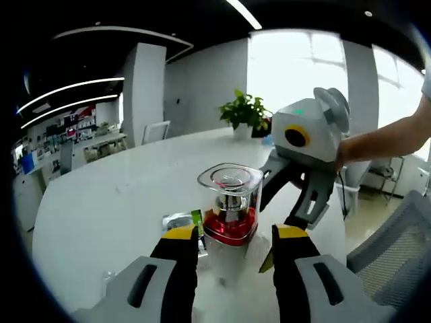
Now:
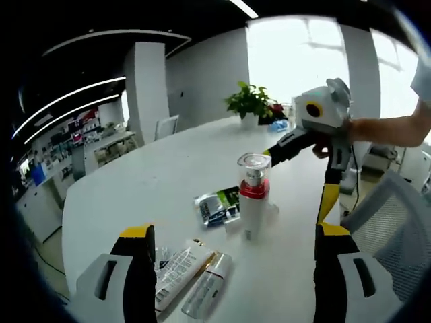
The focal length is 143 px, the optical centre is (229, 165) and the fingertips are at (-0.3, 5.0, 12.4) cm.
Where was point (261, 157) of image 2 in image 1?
[245, 172]
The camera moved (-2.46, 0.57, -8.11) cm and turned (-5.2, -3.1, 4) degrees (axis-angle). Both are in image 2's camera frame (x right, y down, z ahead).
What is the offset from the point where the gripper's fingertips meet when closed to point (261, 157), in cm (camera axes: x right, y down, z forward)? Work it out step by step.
In image 1: (245, 172)
Lens distortion: small
Corrected for the turn = (245, 172) rotated by (5.2, 3.1, -4) degrees = (253, 158)
Disparity in x = 253 - 261 = -8 px, too small to triangulate
Depth ≈ 18.1 cm
Right of the camera ≈ 4.2 cm
Down from the camera ≈ -1.0 cm
From the fingertips = (right, down, depth) - fingertips = (4.2, -1.0, 18.1) - (-0.3, 5.0, 12.4) = (4.5, -6.0, 5.7) cm
Would the fingertips close on that exact spot? no
